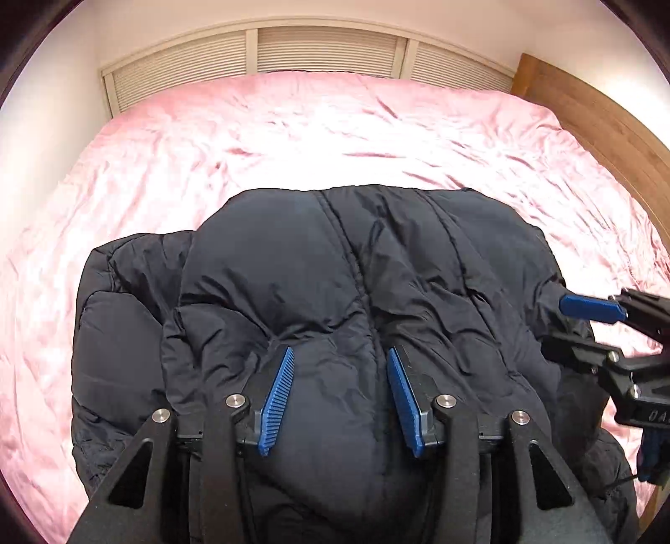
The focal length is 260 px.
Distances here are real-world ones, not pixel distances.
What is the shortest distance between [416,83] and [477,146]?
0.47 m

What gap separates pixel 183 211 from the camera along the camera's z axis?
294mm

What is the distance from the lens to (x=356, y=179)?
14.90 inches

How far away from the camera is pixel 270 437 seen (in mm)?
64

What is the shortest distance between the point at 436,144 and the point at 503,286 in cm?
47.1

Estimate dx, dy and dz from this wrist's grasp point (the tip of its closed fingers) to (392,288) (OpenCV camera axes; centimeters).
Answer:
(3.3, -3.2, 2.6)

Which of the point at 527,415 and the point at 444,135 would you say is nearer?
the point at 527,415

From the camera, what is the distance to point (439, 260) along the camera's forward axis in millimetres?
172

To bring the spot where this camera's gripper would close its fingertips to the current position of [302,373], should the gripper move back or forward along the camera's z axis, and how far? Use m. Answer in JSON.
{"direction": "back", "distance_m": 0.020}

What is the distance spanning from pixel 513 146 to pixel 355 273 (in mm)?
824

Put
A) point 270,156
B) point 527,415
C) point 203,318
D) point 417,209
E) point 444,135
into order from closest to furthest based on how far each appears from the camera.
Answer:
point 527,415 → point 203,318 → point 417,209 → point 270,156 → point 444,135

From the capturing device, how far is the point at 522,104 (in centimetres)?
68.6

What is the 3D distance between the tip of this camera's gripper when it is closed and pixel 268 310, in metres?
0.05

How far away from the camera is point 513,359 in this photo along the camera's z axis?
0.449ft

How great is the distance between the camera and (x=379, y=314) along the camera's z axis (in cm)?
15.2

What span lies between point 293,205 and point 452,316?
137 mm

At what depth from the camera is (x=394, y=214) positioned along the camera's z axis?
19.2 centimetres

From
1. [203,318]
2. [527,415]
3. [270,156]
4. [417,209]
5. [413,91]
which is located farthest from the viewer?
[413,91]

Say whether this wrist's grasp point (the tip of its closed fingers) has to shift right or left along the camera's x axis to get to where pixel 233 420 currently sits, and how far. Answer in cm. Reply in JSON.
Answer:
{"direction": "left", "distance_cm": 3.0}

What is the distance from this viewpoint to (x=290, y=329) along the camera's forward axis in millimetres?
145

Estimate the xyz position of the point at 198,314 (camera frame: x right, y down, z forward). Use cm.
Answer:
(-8.5, 1.8, 13.8)

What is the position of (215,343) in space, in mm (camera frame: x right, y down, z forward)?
(-68, 33, 128)

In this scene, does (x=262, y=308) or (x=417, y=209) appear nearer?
(x=262, y=308)

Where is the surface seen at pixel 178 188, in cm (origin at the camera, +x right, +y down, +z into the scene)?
(-24.9, -14.7, 32.1)

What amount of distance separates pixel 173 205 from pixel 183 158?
0.14 m

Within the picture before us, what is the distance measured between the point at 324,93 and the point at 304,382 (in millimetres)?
800
